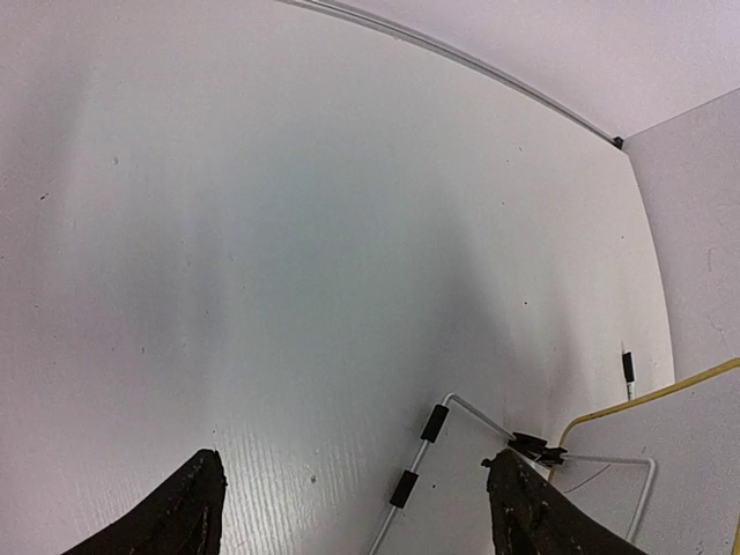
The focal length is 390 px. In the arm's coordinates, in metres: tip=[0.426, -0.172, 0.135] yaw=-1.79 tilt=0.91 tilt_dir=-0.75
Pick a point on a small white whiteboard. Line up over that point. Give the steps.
Small white whiteboard: at (685, 424)
Spot straight below the gripper: (232, 425)
Offset right in the picture: about 0.248 m
Offset up in the picture: about -0.023 m
Picture right, in the arm's axes = (cos(yaw), sin(yaw)) = (cos(-1.79), sin(-1.79)) = (-0.217, -0.976)
Picture up, in the arm's axes = (-sin(yaw), cos(yaw)) = (0.976, -0.217)
Move = offset right * picture right + offset up * picture up = 0.248 * (-0.217, -0.976) + (-0.023) * (0.976, -0.217) = (-0.076, -0.237) m
New position = tip + move = (0.426, -0.172) + (-0.076, -0.237) = (0.350, -0.409) m
Length of the move = sqrt((-0.076)^2 + (-0.237)^2) = 0.249 m
Lined up to begin with (within 0.02 m)? 0.249 >= 0.02, so no
